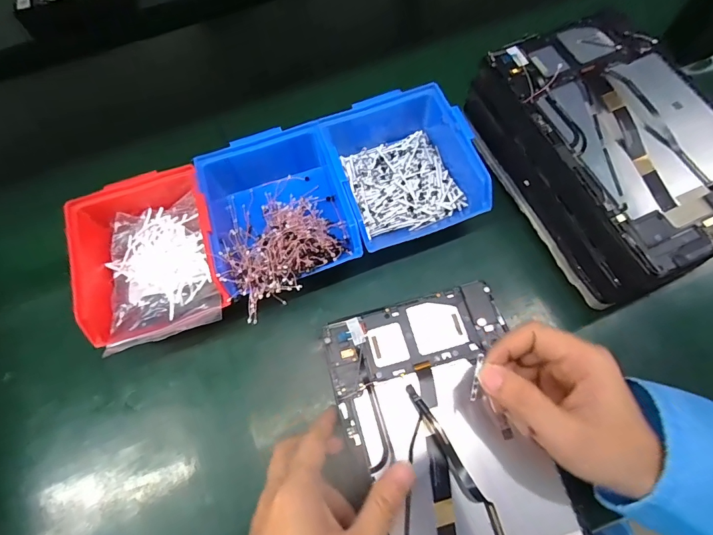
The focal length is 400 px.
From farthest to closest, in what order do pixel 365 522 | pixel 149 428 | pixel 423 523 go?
1. pixel 149 428
2. pixel 423 523
3. pixel 365 522

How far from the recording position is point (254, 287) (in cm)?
34.0

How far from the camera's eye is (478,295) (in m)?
0.350

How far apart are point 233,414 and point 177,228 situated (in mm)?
179

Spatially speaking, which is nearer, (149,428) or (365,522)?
(365,522)

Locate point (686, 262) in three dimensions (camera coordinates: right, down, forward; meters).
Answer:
(0.237, -0.004, 0.290)

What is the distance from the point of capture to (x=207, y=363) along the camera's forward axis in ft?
1.222

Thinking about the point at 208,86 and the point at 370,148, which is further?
the point at 208,86

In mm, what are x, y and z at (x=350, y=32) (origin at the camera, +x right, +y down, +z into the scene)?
(-13, -523, 900)

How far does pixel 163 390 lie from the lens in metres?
0.361

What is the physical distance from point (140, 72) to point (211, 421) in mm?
766

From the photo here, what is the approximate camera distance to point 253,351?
38.5 centimetres

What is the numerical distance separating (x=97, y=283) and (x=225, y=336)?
4.69 inches

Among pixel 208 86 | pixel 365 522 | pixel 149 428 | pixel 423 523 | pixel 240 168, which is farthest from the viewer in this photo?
pixel 208 86

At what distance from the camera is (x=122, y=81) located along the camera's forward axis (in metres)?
0.806

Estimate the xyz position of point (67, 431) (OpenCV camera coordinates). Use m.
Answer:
(-0.252, 0.143, 0.352)

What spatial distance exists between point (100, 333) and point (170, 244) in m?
0.094

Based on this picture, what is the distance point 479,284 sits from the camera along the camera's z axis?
0.354 m

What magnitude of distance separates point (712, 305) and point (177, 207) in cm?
55.7

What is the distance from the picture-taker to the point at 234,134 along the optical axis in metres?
0.958

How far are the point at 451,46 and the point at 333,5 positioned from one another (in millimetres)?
272

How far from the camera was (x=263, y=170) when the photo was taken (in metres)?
0.413

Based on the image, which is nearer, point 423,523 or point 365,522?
point 365,522
